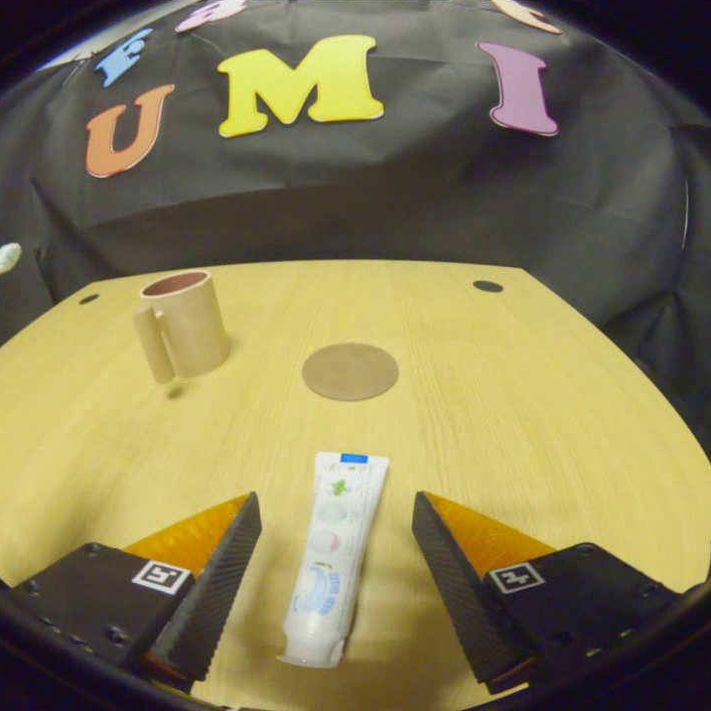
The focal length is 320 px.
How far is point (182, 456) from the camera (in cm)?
20.2
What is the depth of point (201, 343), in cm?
27.0
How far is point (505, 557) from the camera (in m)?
0.078
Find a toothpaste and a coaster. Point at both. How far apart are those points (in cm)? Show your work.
Toothpaste: pixel (336, 551), depth ≈ 13.6 cm
Coaster: pixel (349, 371), depth ≈ 27.7 cm
Gap across the image ≈ 10.1 cm
Depth gap = 27.7 - 13.6 = 14.1 cm
Straight-line distance = √(gap across the image² + depth gap²) = √(10.1² + 14.1²) = 17.3 cm
